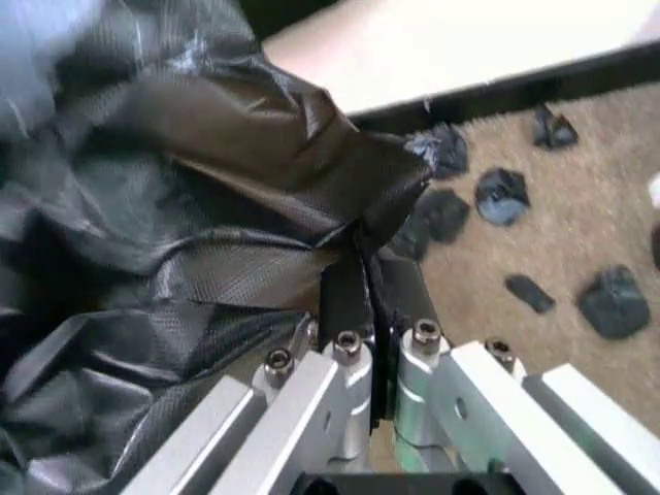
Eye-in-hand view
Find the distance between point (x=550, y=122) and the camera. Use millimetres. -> Around 452 millimetres.
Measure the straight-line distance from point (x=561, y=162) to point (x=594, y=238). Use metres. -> Around 0.087 metres.
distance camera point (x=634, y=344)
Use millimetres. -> Around 344 millimetres.
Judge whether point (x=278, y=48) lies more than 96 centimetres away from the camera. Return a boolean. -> False
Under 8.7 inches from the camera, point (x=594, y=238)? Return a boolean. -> False
